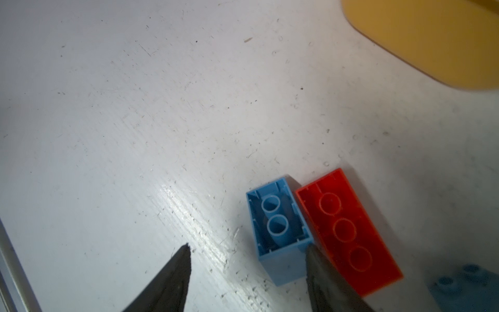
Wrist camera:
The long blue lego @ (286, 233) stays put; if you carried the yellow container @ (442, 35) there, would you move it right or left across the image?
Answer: left
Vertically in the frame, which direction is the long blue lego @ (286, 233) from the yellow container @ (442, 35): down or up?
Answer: down
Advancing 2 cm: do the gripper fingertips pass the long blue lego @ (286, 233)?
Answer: Yes.
